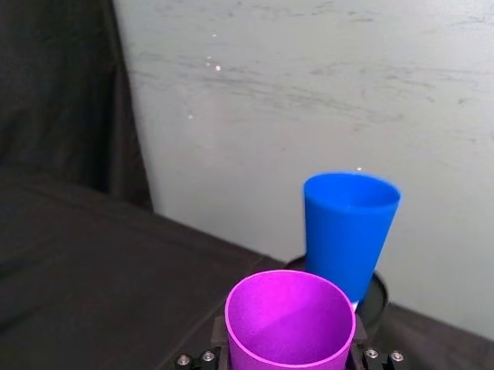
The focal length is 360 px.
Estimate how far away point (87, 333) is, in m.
0.344
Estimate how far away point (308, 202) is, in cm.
23.3
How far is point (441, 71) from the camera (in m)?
0.502
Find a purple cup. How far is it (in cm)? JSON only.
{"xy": [288, 337], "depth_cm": 16.7}
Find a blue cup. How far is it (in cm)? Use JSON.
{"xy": [348, 231], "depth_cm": 21.5}
